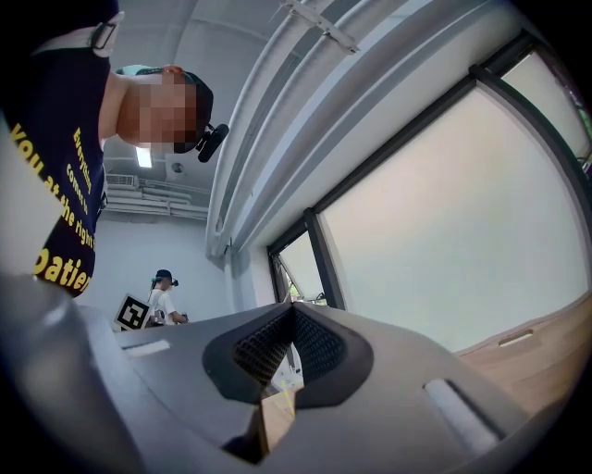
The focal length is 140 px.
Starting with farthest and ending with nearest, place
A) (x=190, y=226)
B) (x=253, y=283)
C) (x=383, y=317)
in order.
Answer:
1. (x=190, y=226)
2. (x=253, y=283)
3. (x=383, y=317)

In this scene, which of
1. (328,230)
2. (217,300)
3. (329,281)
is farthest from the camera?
(217,300)

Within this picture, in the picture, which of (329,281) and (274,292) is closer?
(329,281)

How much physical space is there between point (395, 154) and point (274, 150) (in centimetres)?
79.8

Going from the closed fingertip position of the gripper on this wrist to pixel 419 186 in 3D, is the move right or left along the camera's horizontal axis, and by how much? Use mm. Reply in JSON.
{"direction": "right", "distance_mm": 707}

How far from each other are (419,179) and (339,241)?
27.54 inches

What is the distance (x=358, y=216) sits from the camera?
37.60 inches

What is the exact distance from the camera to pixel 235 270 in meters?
2.210

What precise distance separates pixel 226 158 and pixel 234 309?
6.529ft

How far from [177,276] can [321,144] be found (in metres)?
2.757

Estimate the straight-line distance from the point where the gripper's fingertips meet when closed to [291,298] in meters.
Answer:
1.821

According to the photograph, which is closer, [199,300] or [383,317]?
[383,317]

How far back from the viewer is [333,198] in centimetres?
110.2

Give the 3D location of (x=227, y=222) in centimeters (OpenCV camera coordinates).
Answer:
(-78.5, -14.2, 152.1)

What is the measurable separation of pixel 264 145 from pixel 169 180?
94.10 inches

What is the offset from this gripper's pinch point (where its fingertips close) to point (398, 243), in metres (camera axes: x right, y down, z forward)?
(0.615, -0.006, 0.615)

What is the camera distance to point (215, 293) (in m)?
2.162

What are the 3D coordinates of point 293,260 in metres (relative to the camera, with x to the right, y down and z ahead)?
(-0.020, 0.316, 1.713)

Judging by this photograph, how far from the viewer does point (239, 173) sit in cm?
210.1

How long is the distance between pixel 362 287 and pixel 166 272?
1971 millimetres

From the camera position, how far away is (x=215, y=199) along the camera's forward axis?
1.148 m

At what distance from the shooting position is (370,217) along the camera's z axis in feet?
2.879

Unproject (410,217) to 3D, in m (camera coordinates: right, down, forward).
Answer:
(0.654, -0.102, 0.666)

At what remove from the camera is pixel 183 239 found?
2220 millimetres

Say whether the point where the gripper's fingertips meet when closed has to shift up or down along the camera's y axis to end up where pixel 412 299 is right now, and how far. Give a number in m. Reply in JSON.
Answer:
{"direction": "down", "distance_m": 0.312}

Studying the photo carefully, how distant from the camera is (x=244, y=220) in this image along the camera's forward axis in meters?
1.641

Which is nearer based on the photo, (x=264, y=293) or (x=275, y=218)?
(x=275, y=218)
